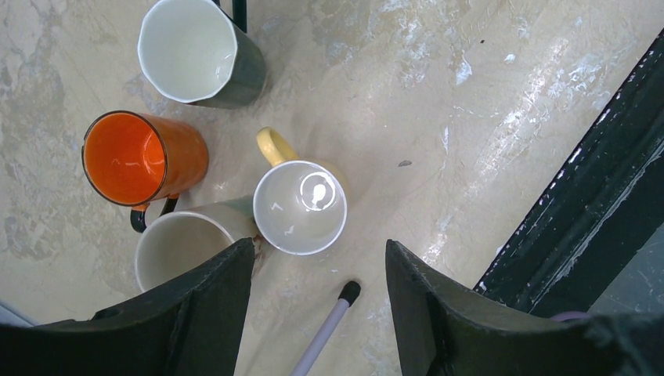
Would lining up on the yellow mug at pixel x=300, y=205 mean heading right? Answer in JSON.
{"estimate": false}
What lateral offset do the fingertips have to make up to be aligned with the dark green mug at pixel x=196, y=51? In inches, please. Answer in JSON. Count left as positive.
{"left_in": 4.4}
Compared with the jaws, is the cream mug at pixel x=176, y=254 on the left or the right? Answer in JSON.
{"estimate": "left"}
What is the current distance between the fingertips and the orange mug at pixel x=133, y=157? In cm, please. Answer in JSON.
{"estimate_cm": 32.3}
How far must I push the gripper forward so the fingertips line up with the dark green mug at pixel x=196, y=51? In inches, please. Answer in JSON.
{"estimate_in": 7.9}
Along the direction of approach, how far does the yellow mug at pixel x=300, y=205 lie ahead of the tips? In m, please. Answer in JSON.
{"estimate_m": 0.163}
